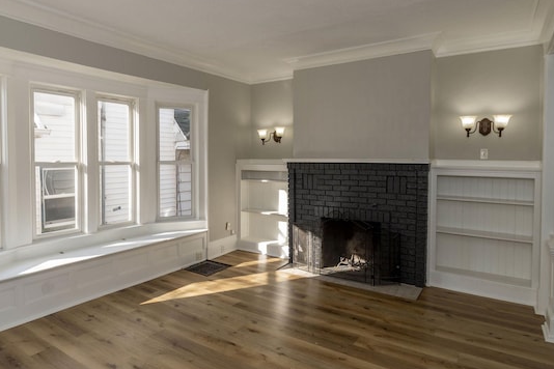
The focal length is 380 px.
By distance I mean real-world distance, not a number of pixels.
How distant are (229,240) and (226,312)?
2280 mm

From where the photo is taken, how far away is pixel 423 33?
4181mm

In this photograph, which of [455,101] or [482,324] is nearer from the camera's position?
[482,324]

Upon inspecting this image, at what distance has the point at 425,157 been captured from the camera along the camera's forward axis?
4439 millimetres

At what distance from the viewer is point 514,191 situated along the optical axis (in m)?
4.30

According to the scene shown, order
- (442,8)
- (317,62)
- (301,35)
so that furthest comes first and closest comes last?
(317,62) → (301,35) → (442,8)

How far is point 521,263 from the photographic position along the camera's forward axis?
4.30 meters

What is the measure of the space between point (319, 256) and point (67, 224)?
3.11 meters

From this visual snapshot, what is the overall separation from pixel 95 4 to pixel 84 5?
113 mm

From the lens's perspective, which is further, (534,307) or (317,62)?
(317,62)

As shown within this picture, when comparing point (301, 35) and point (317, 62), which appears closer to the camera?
point (301, 35)

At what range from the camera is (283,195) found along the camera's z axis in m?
5.84

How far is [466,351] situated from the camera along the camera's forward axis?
3.06 meters

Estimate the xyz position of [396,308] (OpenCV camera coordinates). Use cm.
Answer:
(122, 127, 391)

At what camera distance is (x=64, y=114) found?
4.14m

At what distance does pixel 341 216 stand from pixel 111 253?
2.84m

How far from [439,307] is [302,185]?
7.37ft

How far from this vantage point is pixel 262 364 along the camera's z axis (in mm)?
2786

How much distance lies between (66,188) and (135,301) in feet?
4.98

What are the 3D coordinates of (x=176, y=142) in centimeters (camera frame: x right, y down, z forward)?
(-144, -60, 535)

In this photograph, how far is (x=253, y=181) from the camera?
6171 mm

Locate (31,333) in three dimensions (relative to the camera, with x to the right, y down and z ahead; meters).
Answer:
(-2.13, 1.29, 3.14)

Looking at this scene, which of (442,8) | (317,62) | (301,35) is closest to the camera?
(442,8)
